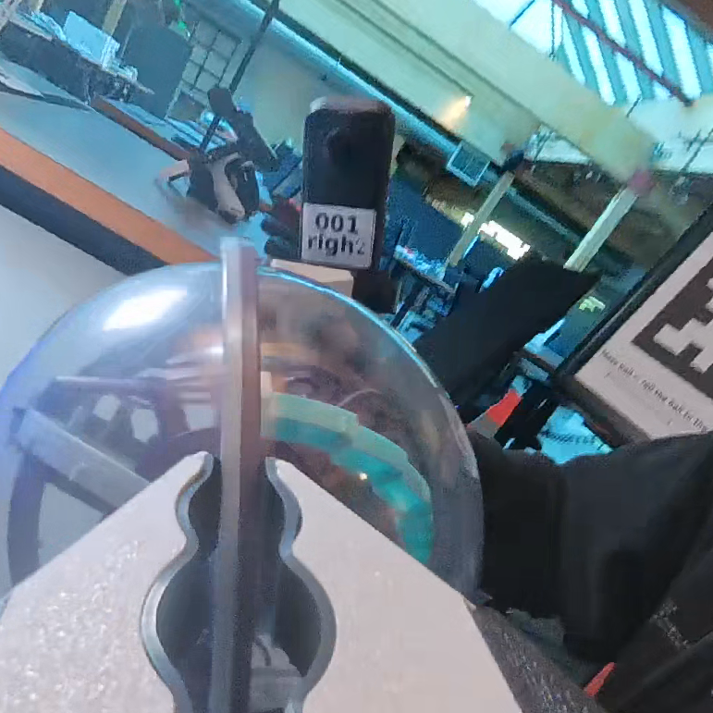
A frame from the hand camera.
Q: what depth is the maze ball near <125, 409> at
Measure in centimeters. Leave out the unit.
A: 15.2
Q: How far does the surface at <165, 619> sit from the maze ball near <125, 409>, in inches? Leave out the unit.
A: 2.8
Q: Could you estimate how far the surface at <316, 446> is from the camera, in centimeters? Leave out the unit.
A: 15.6
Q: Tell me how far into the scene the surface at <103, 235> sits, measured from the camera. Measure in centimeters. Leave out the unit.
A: 84.2
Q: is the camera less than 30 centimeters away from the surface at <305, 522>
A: Yes.
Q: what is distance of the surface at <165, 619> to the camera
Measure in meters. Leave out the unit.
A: 0.089
